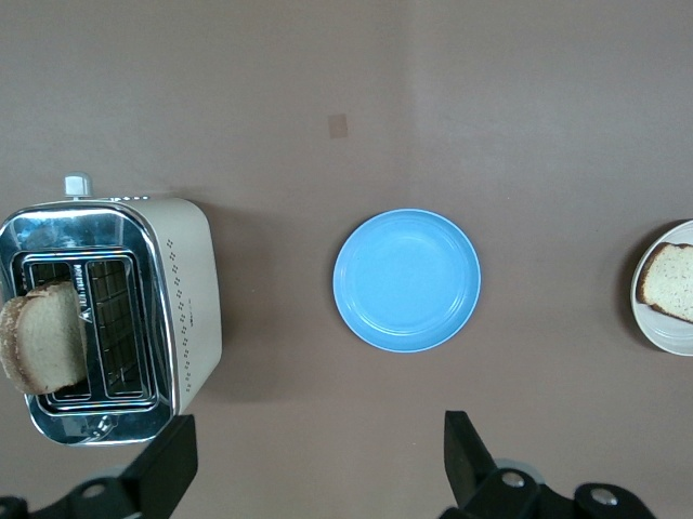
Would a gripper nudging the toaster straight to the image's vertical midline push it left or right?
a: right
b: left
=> a: right
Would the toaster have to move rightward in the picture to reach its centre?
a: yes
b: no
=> a: yes
